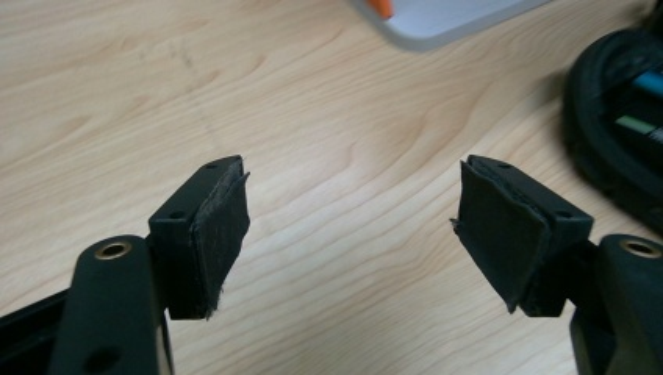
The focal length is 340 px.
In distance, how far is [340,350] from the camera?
146mm

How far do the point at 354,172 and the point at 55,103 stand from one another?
0.636 ft

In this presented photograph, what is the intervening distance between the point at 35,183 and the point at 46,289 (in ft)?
0.210

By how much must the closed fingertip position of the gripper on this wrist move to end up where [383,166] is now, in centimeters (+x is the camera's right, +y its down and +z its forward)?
(2.5, -0.8, 8.6)

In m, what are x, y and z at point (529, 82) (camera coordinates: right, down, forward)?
(0.135, -0.072, 0.230)

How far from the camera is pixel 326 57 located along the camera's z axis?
0.239m

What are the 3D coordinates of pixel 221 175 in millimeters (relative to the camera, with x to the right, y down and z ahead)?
(-29, -3, 89)

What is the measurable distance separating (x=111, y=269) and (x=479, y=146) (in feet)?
0.635

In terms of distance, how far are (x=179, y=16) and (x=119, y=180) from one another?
0.482 ft

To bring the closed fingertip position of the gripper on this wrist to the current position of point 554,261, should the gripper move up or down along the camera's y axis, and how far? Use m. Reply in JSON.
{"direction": "down", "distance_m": 0.020}

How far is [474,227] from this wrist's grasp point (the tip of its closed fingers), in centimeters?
4.1

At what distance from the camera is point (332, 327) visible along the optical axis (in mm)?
151

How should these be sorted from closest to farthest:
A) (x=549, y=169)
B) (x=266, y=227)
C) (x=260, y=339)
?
(x=260, y=339), (x=266, y=227), (x=549, y=169)

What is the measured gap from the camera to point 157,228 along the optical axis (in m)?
0.070

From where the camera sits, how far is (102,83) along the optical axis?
22.2cm

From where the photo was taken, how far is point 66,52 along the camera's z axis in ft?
0.776

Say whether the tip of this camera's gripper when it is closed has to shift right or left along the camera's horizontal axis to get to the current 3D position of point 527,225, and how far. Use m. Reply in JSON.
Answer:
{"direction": "right", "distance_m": 0.039}

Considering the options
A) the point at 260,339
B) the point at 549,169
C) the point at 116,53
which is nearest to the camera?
the point at 260,339

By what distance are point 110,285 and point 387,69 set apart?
214mm

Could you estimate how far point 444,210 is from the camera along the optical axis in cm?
18.0

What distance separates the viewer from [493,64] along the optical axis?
0.782 ft

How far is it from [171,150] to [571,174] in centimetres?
23.1

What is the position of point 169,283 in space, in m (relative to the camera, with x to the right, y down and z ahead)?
(-0.035, 0.021, 0.073)

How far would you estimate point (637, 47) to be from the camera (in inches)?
7.49

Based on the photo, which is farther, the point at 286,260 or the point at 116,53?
the point at 116,53

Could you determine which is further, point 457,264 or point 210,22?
point 210,22
